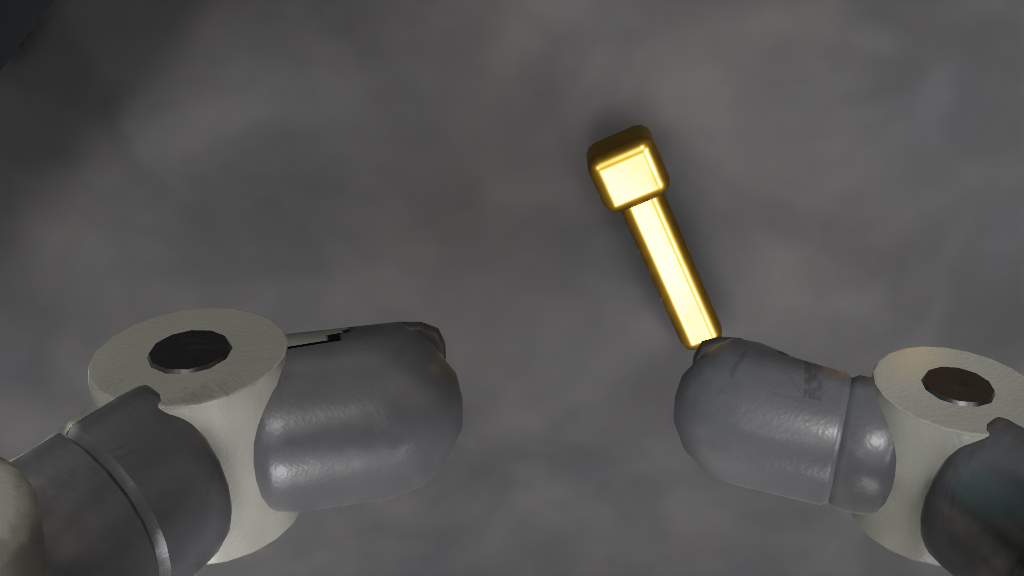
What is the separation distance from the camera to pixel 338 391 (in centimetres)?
12.7

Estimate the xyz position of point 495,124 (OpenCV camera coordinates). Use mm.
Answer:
(-4, -36, 210)

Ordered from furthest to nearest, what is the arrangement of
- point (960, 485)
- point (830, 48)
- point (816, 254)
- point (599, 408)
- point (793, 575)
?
point (793, 575)
point (599, 408)
point (816, 254)
point (830, 48)
point (960, 485)

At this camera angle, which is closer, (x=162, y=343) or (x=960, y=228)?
(x=162, y=343)

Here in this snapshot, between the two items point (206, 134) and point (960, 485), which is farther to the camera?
point (206, 134)

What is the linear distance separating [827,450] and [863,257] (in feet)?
0.35

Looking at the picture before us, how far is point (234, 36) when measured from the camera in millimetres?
204

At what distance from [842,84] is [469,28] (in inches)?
3.12

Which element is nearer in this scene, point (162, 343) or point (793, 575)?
point (162, 343)

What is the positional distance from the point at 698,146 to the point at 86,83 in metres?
0.13

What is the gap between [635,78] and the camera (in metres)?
0.20

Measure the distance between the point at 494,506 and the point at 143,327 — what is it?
143mm

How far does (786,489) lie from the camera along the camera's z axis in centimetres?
13.2

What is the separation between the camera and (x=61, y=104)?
8.34 inches

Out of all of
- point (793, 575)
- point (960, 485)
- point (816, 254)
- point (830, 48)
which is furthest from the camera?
point (793, 575)

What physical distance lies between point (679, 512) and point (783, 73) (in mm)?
119

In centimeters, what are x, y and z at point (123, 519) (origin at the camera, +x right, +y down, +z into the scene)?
(-4.3, 2.6, 10.8)

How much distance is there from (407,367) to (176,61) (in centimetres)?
11.2

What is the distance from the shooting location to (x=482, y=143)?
21.3cm

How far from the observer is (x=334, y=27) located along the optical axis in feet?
0.66

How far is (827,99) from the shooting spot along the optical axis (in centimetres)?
20.5

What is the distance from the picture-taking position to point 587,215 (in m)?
0.22

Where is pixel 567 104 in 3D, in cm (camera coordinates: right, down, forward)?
(1.2, -3.9, 20.8)
